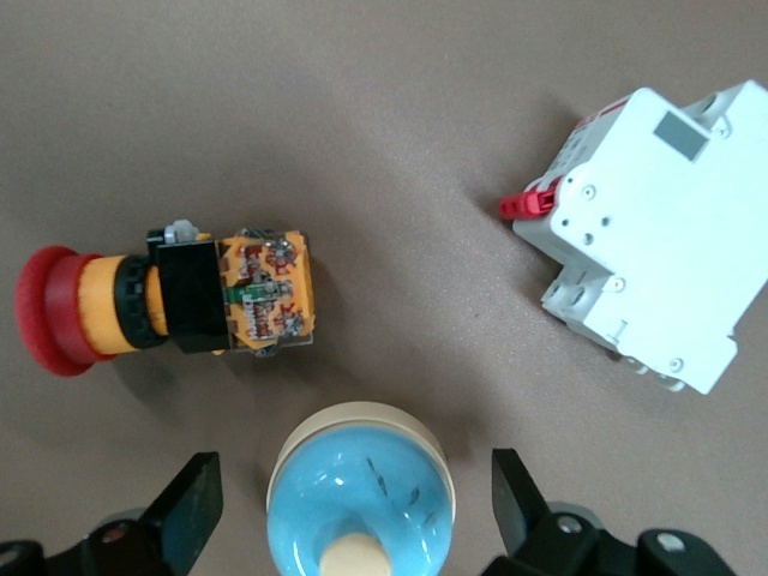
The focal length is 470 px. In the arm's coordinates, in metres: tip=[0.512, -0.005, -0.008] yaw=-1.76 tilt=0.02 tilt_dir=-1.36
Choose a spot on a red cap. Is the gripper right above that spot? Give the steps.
Red cap: at (51, 311)
Going straight down, the gripper lands at: (356, 458)
Offset right in the picture ≈ -0.079 m
Offset up in the picture ≈ 0.059 m
Picture right, in the arm's axes = (cos(yaw), sin(yaw)) = (cos(-1.76), sin(-1.76)) = (-0.188, -0.982)
Picture up, in the arm's axes = (-sin(yaw), cos(yaw)) = (0.982, -0.188)
Move = offset right × picture right + offset up × picture up = -0.079 × (-0.188, -0.982) + 0.059 × (0.982, -0.188) = (0.073, 0.066) m
Target = tip + move = (0.512, -0.005) + (0.073, 0.066) = (0.585, 0.061) m
Distance to move = √(0.073² + 0.066²) = 0.098 m
Lined up (within 0.02 m)? 0.098 ≥ 0.02, so no
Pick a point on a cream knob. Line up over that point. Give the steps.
Cream knob: at (357, 557)
Going straight down, the gripper lands at: (356, 458)
Offset right in the picture ≈ 0.002 m
Offset up in the picture ≈ -0.009 m
Picture right, in the arm's axes = (cos(yaw), sin(yaw)) = (cos(-1.76), sin(-1.76)) = (-0.188, -0.982)
Picture up, in the arm's axes = (-sin(yaw), cos(yaw)) = (0.982, -0.188)
Move = offset right × picture right + offset up × picture up = 0.002 × (-0.188, -0.982) + (-0.009) × (0.982, -0.188) = (-0.009, 0.000) m
Target = tip + move = (0.512, -0.005) + (-0.009, 0.000) = (0.503, -0.005) m
Distance to move = √((-0.009)² + 0.000²) = 0.009 m
Lined up before the move (within 0.02 m)? 0.009 < 0.02, so yes
